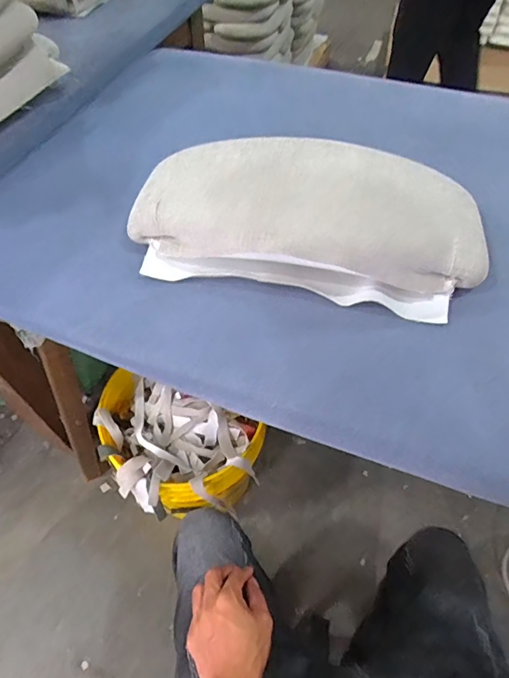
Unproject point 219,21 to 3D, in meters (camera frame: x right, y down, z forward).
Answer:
(-0.148, -1.333, 1.806)

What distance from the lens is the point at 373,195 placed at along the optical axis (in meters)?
0.540

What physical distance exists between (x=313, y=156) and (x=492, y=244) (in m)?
0.765

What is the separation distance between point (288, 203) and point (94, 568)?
0.956m

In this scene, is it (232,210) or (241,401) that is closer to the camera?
(241,401)

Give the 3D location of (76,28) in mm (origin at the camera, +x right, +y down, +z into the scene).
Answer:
(-369, -645, 892)

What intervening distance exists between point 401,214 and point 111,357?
387mm

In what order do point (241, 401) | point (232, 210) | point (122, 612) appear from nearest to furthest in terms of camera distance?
point (241, 401)
point (232, 210)
point (122, 612)

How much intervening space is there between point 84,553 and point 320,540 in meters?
0.562

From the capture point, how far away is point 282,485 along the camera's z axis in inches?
42.49

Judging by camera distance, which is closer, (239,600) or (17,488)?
(239,600)

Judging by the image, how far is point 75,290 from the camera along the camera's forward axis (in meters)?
0.510

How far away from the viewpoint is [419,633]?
515 mm

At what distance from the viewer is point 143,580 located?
1004 mm

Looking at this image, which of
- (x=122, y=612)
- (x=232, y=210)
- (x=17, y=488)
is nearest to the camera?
(x=232, y=210)

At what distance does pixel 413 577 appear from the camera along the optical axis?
0.624 metres

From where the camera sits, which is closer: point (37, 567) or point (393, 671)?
point (393, 671)

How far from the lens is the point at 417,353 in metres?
0.487

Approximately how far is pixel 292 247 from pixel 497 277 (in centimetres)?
25.9

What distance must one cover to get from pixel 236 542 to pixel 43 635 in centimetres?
64.2

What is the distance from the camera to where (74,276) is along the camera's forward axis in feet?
1.712

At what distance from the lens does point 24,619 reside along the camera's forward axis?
3.065 feet

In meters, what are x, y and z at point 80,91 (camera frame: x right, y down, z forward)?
(-0.304, -0.433, 0.752)
